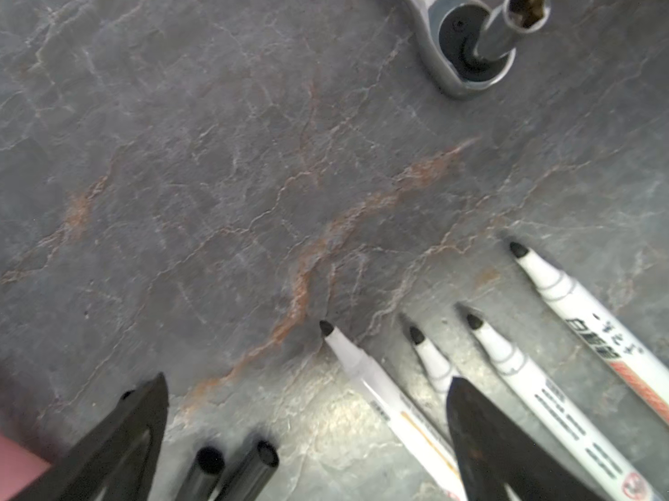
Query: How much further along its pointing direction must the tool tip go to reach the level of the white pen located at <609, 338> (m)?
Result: 0.023 metres
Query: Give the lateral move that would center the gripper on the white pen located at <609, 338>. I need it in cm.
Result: 11.8 centimetres right
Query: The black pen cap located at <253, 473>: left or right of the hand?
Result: Left
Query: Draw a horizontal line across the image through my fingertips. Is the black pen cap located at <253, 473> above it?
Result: No
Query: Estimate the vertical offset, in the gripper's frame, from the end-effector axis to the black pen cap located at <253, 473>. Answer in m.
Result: 0.065 metres down
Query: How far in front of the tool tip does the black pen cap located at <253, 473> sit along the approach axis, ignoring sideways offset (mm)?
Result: 12 millimetres
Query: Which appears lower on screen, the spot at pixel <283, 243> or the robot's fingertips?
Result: The robot's fingertips
